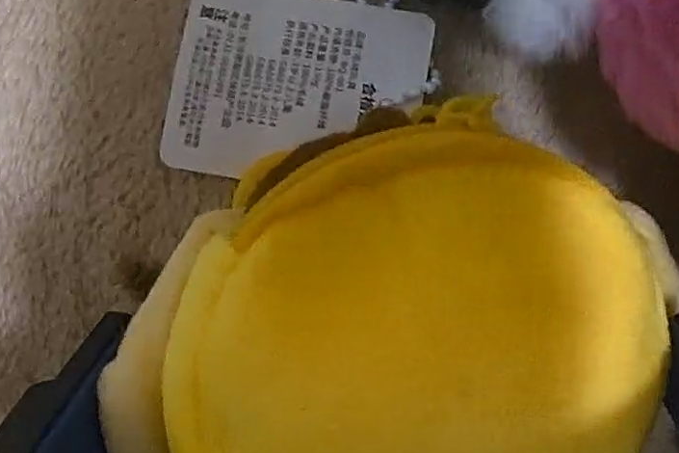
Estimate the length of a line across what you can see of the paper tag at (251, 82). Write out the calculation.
Real size ≈ 4.2 cm
Endpoints: (175, 69), (376, 104)
Apparent size = √((376 - 175)² + (104 - 69)²) = 204 px
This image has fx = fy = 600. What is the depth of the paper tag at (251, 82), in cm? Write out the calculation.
Distance from the camera = focal length × real size / apparent size = 600 × 4.2 / 204 = 12.4 cm
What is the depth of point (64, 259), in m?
0.106
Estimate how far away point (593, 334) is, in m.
0.081
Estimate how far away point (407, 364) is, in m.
0.075
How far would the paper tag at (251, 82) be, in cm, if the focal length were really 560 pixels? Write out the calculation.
Distance from the camera = focal length × real size / apparent size = 560 × 4.2 / 204 = 11.5 cm
